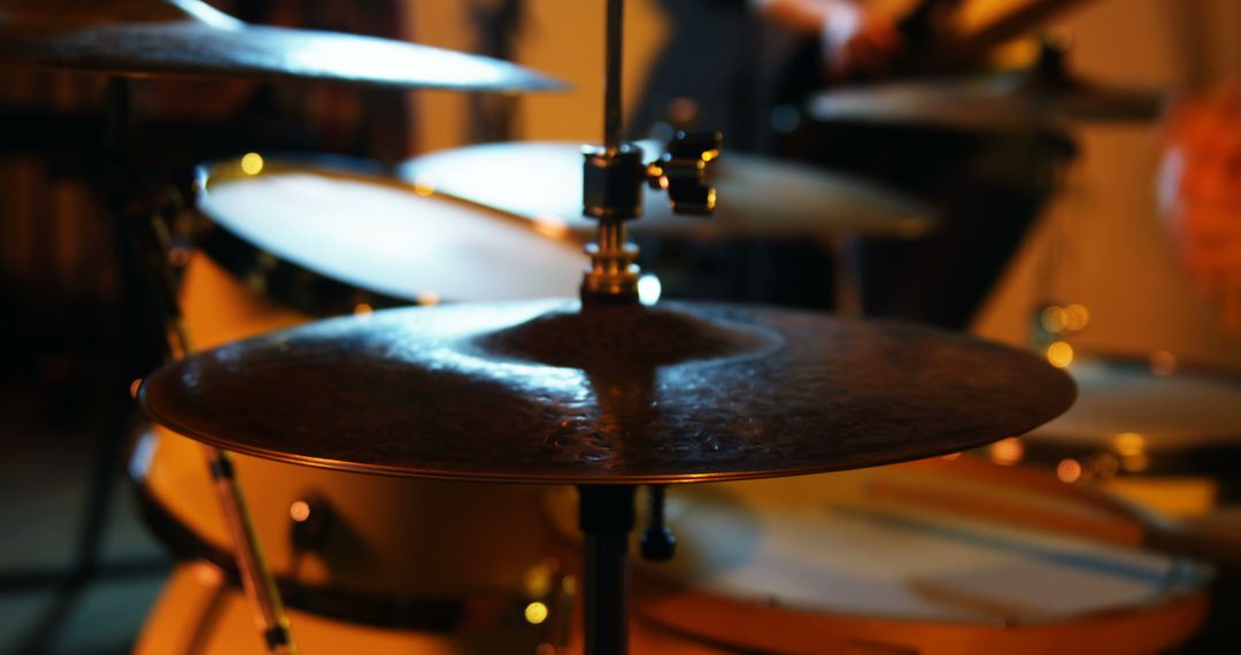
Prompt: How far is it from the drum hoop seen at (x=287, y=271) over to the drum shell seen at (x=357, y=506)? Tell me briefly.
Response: roughly 150 millimetres

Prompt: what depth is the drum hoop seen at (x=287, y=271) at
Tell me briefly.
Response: Somewhere near 1125 millimetres.

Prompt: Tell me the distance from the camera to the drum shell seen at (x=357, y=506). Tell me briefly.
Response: 1129 millimetres, roughly.

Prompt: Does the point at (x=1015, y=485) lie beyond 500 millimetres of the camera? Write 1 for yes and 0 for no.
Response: 1

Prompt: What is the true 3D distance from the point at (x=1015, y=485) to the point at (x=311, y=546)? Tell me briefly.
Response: Roughly 446 millimetres in a straight line.

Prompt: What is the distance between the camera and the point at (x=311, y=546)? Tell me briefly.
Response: The depth is 1138 millimetres.

